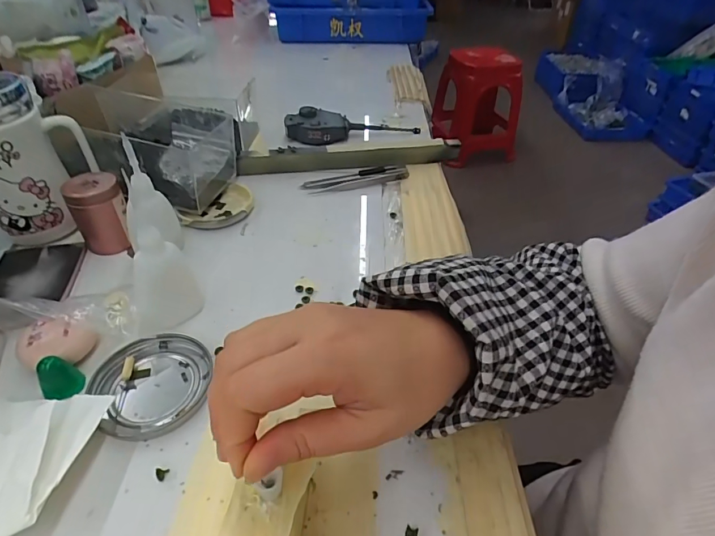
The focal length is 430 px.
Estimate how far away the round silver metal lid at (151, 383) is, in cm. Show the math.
Endpoints: (86, 386), (208, 386)
Real size ~ 8.4 cm
Apparent size = 208 - 86 = 122 px
Depth = focal length * real size / apparent size = 430 * 8.4 / 122 = 29.6 cm
